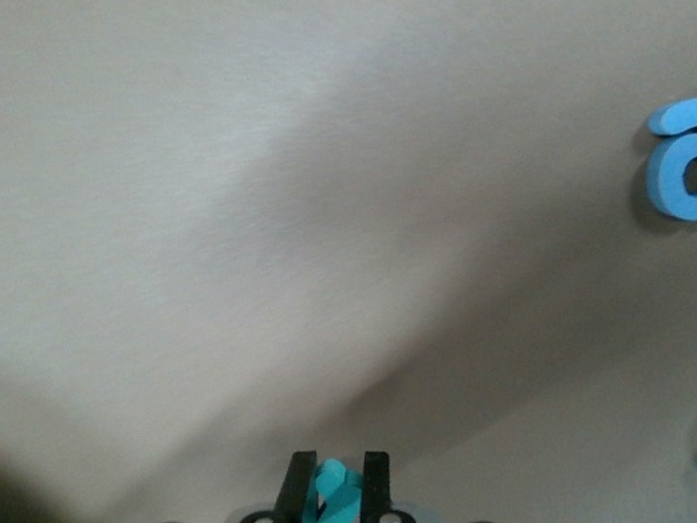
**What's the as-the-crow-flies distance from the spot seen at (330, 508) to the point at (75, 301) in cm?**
10.0 centimetres

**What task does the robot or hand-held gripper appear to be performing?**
It appears to be handling an item held between its jaws above a plain, light surface.

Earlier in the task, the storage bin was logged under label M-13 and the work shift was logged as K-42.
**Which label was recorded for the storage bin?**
Label M-13.

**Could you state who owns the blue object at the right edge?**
The owner of the blue object cannot be determined from the photo.

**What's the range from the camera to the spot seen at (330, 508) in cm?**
15.2 centimetres

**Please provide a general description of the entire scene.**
The photo shows a mostly bare, greyish-white surface crossed by broad, soft shadows. At the bottom edge, two black gripper jaws are seen with a teal object between them. A thick, rounded blue object is partly visible at the right edge.

